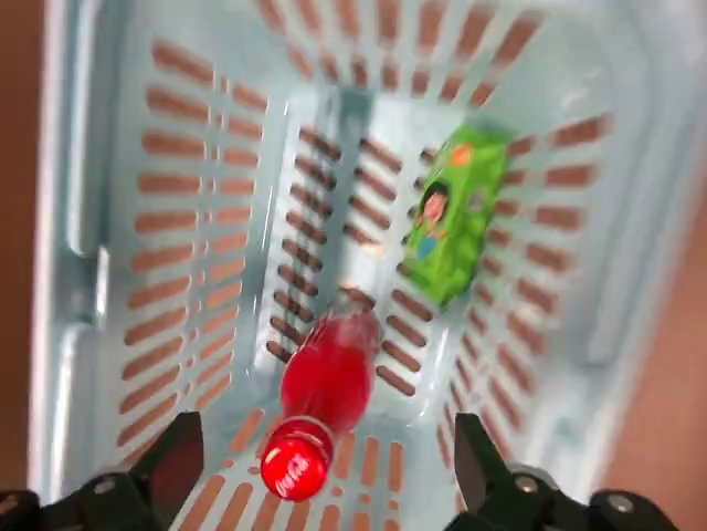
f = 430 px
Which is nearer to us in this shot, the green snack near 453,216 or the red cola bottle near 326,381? The red cola bottle
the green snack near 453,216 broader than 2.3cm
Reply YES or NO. YES
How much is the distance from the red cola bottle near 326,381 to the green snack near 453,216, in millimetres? About 139mm
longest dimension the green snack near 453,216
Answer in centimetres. About 12cm
